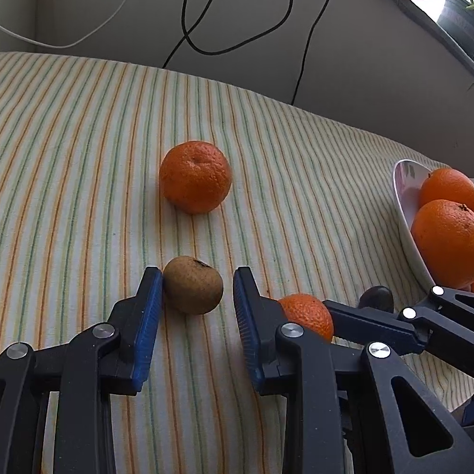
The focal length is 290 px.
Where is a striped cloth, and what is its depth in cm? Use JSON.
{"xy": [15, 170], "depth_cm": 14.2}
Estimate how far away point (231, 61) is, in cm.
36.8
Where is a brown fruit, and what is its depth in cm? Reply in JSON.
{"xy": [193, 285], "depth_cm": 11.0}
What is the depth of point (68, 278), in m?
0.118
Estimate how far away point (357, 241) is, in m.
0.185
